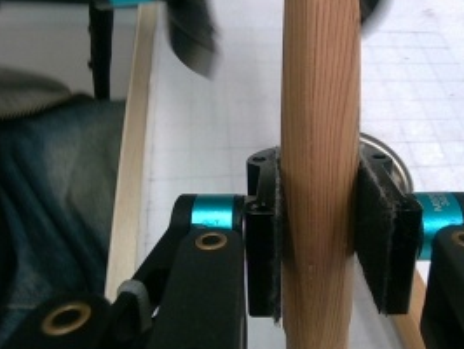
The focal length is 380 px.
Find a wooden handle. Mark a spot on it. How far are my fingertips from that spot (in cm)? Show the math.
Where the fingertips would meet: at (307, 187), depth ≈ 11.2 cm
Wooden handle: at (320, 135), depth ≈ 8.2 cm
Ahead = object depth - fingertip depth = 8.2 - 11.2 = -3.0 cm
Right of the fingertips ≈ 0.0 cm
Down from the fingertips ≈ -1.3 cm
Straight-line distance = √(ahead² + right² + down²) = √((-3.0)² + 0.0² + (-1.3)²) = 3.3 cm
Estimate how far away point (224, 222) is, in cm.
7.6
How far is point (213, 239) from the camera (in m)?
0.069
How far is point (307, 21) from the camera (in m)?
0.080
